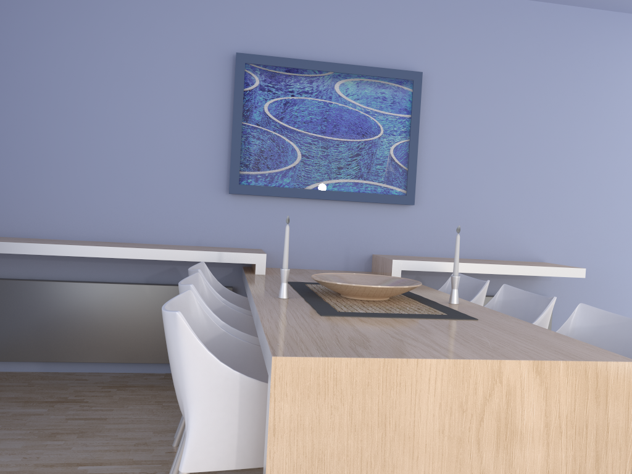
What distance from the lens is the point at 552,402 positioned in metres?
1.45

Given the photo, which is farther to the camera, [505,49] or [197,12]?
[505,49]

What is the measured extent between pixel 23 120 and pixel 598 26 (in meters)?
3.99

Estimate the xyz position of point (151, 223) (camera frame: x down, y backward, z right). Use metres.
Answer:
(-0.09, -3.53, -1.06)

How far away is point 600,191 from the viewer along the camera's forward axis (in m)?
4.03

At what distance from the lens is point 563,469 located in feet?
4.81

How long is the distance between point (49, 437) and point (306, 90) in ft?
8.05

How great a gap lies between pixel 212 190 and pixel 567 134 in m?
2.57

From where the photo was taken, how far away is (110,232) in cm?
348

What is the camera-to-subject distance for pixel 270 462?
1.33 m

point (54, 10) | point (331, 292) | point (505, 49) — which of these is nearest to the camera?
point (331, 292)

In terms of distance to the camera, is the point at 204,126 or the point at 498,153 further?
the point at 498,153

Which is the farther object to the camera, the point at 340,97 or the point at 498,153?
the point at 498,153

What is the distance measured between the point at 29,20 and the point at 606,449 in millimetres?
3694

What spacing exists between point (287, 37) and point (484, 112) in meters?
1.46

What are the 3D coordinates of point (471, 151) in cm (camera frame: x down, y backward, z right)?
(-60, -386, 109)

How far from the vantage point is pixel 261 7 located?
3584 mm

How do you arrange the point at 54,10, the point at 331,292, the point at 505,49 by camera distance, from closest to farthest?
1. the point at 331,292
2. the point at 54,10
3. the point at 505,49

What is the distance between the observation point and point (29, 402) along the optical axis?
9.57ft

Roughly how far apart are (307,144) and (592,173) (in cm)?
213

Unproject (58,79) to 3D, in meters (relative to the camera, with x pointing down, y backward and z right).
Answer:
(-0.98, -3.40, -1.60)

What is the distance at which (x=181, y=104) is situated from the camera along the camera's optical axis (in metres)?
3.52

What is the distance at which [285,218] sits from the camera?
3664 mm
